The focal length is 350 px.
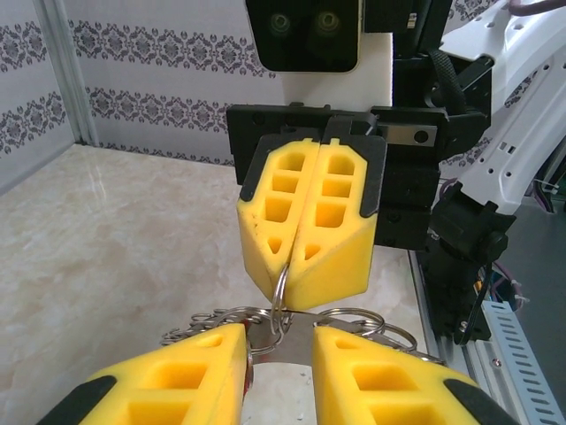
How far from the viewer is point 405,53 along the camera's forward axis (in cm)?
20.7

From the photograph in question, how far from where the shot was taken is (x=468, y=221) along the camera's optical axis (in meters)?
0.415

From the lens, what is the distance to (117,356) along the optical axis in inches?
15.18

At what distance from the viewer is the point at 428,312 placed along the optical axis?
0.464 metres

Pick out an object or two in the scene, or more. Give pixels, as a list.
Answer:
- key (249, 366)

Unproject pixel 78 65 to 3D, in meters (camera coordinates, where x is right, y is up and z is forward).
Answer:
(-0.433, 0.327, 0.750)

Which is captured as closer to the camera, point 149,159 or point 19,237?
point 19,237

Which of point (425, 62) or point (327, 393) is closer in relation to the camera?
point (327, 393)

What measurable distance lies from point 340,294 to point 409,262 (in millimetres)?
461

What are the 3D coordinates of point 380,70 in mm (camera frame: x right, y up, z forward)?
(44, 62, 147)

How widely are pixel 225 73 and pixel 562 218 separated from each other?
0.721 metres

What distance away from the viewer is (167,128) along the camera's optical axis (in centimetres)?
80.3

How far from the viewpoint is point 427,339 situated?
431 mm

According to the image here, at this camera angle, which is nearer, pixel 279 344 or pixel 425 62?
pixel 279 344

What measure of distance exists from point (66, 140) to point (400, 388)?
2.994ft

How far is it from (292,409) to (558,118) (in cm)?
40.4

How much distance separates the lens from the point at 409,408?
0.058 m

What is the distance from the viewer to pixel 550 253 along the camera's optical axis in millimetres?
578
